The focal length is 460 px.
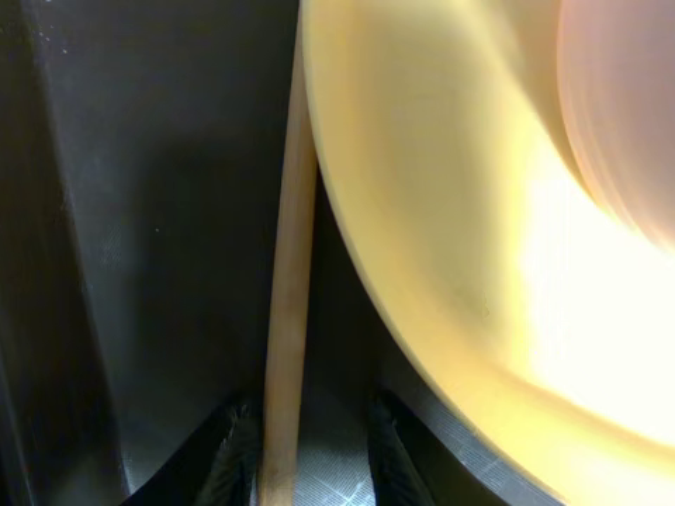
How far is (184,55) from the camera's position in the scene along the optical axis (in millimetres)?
88

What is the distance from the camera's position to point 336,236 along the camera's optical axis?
92 mm

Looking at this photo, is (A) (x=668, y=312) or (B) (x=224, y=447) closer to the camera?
(B) (x=224, y=447)

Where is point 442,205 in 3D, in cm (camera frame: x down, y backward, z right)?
(-0.8, -8.3, 1.9)

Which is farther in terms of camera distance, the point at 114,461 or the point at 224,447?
the point at 114,461

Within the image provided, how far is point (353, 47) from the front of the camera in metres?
0.077

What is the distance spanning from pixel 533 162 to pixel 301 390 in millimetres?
63

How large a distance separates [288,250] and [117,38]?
5.3 cm

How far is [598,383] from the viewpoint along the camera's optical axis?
92 millimetres

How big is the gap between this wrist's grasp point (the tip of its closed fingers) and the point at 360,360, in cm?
1.7

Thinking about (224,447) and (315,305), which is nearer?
(224,447)

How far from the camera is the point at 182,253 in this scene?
0.091m

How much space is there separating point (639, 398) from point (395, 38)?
8.2cm

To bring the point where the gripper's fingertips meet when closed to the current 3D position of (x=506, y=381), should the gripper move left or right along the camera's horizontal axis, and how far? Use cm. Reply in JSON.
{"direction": "right", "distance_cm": 3.9}

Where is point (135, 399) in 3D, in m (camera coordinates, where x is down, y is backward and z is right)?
(0.031, -0.093, -0.043)

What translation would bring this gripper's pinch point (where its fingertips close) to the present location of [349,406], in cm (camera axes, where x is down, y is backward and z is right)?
(-0.2, -0.1, 1.0)

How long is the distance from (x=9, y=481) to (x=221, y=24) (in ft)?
0.329

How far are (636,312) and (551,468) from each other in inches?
1.37

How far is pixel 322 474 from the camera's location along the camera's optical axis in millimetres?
97

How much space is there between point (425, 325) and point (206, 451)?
0.133 ft

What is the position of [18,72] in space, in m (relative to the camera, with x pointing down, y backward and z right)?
(-0.035, -0.084, -0.062)

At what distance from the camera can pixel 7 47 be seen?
3.29 inches

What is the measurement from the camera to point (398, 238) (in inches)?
3.12

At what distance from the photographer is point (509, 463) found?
0.256 ft
